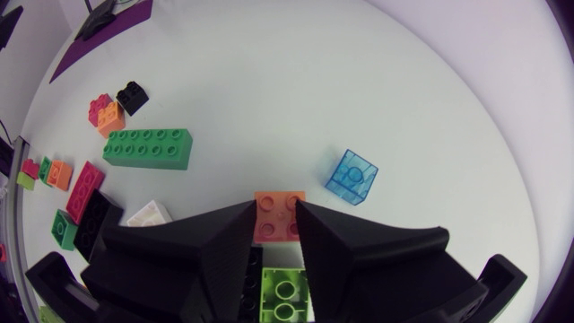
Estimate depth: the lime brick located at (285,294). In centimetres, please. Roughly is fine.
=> 11 centimetres.
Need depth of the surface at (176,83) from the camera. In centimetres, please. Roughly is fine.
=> Around 22 centimetres.
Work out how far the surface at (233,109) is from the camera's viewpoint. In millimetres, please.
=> Estimated at 199 millimetres.
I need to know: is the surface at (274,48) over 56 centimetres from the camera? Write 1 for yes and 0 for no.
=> 0
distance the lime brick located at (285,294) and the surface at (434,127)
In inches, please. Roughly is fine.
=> Close to 10 inches.
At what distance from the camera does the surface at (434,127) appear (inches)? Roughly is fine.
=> About 8 inches from the camera.
